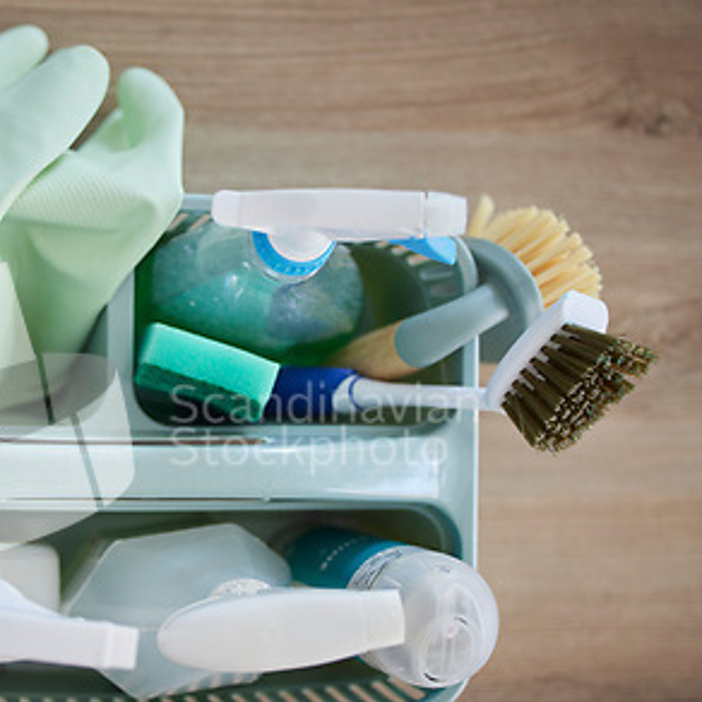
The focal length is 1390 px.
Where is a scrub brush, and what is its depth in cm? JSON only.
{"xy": [520, 383], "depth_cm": 62.4}
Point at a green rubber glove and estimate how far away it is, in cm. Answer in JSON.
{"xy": [18, 195], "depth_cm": 64.1}
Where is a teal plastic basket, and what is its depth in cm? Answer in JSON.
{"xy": [159, 496], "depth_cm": 64.6}
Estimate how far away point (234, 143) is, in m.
0.797
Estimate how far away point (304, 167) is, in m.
0.801
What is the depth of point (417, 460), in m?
0.659
